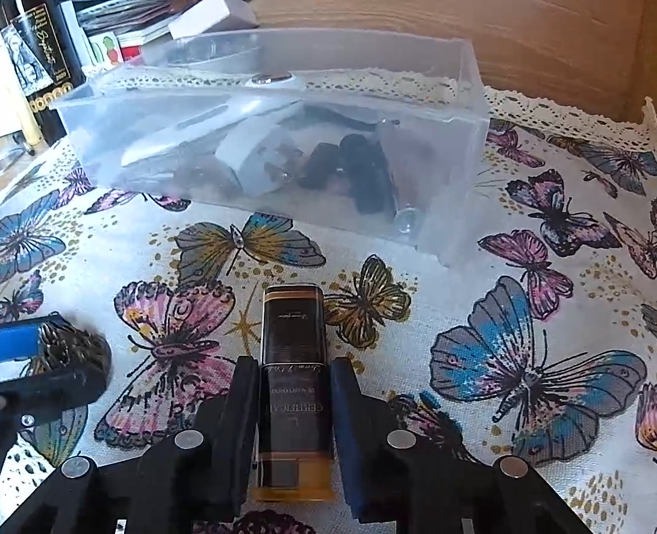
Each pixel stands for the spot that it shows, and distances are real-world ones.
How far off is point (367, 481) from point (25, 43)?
1.434 feet

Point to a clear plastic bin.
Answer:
(456, 133)

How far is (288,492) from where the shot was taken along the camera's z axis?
9.4 cm

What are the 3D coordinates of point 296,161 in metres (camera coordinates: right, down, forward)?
(-0.014, -0.049, 0.167)

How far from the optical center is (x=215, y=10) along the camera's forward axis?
0.30 m

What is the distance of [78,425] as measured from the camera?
115 mm

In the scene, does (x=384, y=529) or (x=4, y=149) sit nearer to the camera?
(x=384, y=529)

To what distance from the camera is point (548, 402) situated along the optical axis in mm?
117

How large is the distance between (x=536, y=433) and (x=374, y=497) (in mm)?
77

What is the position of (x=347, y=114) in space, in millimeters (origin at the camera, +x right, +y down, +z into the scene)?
(8, -61, 140)

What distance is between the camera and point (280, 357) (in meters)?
0.12

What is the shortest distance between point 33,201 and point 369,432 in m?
0.30

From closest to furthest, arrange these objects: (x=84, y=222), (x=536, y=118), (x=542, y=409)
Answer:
1. (x=542, y=409)
2. (x=84, y=222)
3. (x=536, y=118)

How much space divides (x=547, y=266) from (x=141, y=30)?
0.41 m

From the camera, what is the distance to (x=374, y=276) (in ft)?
0.56

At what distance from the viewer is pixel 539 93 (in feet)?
1.10

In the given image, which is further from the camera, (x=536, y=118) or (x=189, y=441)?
(x=536, y=118)

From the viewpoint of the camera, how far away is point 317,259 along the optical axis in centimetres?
17.6

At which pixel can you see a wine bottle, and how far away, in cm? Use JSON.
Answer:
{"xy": [29, 31], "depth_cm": 21.9}
